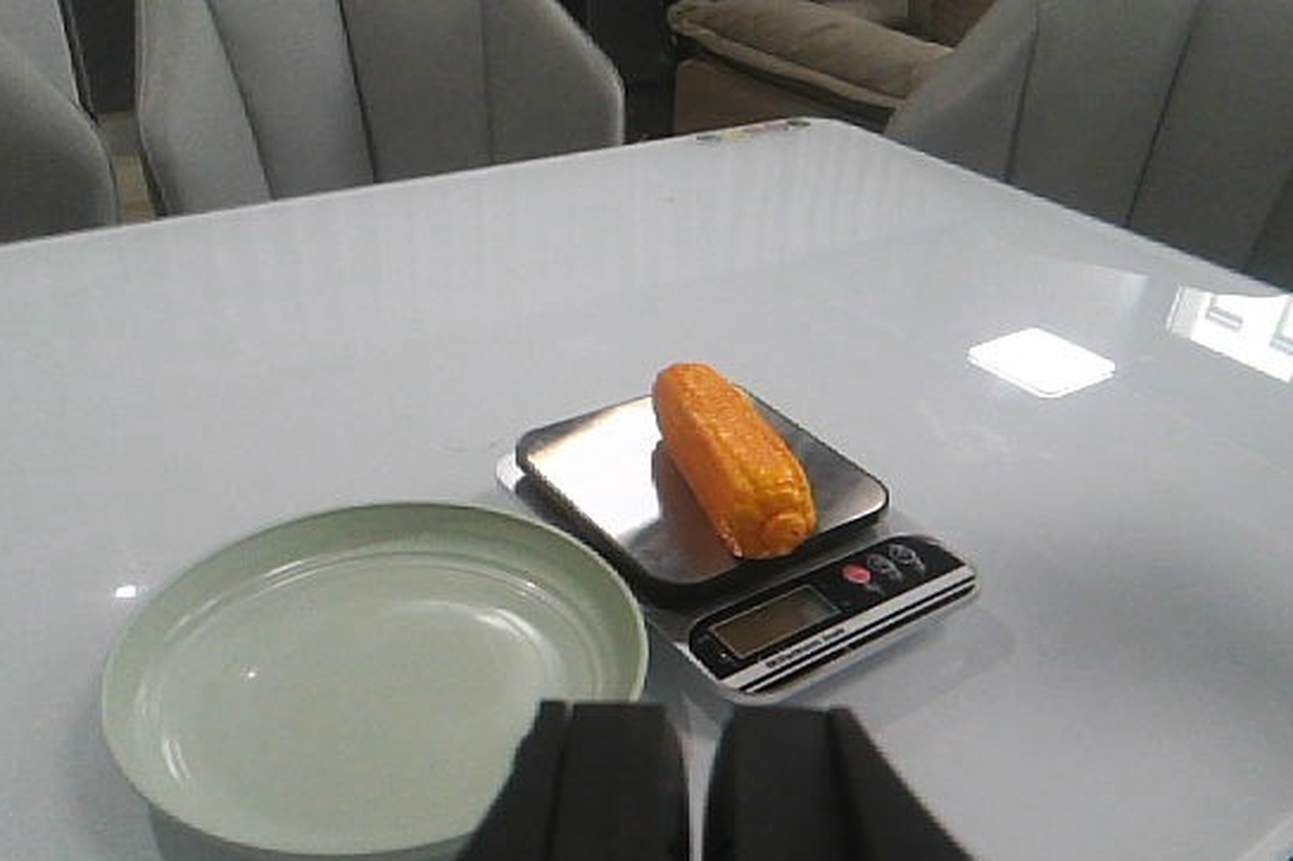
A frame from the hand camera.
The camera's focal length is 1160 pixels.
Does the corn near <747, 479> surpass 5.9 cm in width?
No.

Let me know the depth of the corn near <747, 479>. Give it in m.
Roughly 0.476 m from the viewpoint.

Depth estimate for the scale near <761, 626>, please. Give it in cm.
That's 47.8 cm.

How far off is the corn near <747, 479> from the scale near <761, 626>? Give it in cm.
~6.1 cm

